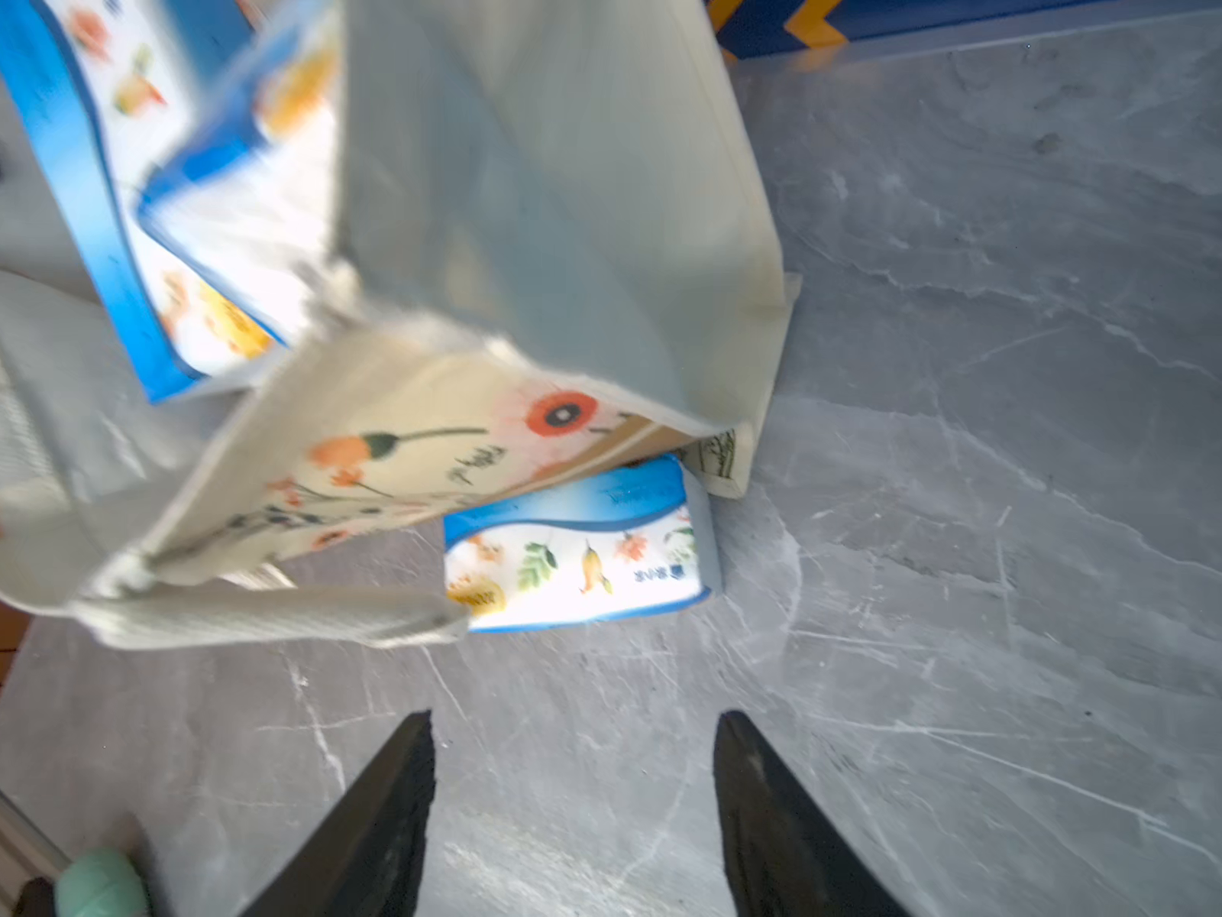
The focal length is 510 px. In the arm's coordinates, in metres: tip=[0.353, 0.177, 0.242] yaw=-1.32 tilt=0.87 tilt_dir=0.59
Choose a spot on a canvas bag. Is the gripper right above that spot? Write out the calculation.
Canvas bag: pixel (105, 501)
Spot straight below the gripper: (725, 680)
Offset right in the image ≈ -0.214 m
Offset up in the image ≈ 0.065 m
Image right, in the arm's axes = (cos(yaw), sin(yaw)) = (cos(-1.32), sin(-1.32)) = (0.248, -0.969)
Image up, in the arm's axes = (-sin(yaw), cos(yaw)) = (0.969, 0.248)
Move = offset right × image right + offset up × image up = -0.214 × (0.248, -0.969) + 0.065 × (0.969, 0.248) = (0.010, 0.223) m
Target = tip + move = (0.353, 0.177) + (0.010, 0.223) = (0.363, 0.400) m
Length of the move = √(0.010² + 0.223²) = 0.223 m
Lined up (within 0.02 m)? 0.223 ≥ 0.02, so no
